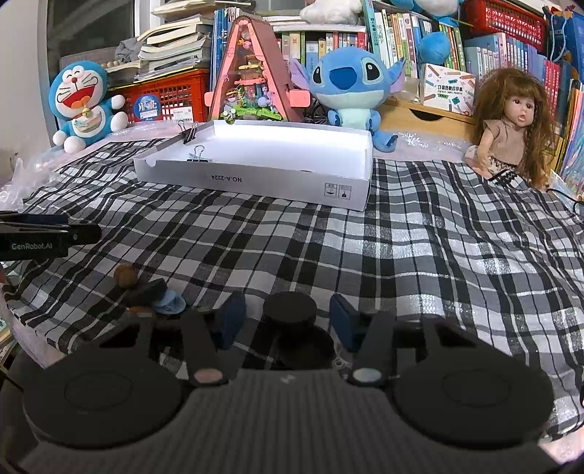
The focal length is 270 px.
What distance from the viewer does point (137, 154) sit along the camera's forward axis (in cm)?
41.6

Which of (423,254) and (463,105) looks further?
(463,105)

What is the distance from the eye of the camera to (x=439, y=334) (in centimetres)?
7.2

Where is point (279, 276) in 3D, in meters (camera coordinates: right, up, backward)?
(-0.007, -0.032, -0.194)

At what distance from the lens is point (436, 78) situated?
17.23 inches

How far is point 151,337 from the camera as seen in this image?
6.9 centimetres

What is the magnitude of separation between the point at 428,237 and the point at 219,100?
0.452 m

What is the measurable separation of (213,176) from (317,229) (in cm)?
13.5

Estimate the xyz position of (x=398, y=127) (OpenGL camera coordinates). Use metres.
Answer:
(0.229, 0.218, -0.507)

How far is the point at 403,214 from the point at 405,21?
0.502 m

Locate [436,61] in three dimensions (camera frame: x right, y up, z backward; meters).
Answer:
(0.309, 0.356, -0.422)

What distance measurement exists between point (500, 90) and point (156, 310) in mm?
577

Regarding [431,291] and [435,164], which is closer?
[431,291]

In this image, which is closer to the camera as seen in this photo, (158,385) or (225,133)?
(158,385)

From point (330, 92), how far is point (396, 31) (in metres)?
0.271

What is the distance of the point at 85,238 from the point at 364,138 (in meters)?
0.426

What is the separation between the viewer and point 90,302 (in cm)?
16.4

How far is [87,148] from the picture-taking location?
1.706 ft

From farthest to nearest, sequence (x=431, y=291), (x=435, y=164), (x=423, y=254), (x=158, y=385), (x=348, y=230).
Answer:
(x=435, y=164)
(x=348, y=230)
(x=423, y=254)
(x=431, y=291)
(x=158, y=385)

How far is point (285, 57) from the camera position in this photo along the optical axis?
0.524 m

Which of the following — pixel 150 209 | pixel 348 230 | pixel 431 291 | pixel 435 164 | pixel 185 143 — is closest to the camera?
pixel 431 291

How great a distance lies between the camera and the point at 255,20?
0.384 metres

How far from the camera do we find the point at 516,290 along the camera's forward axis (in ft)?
0.560
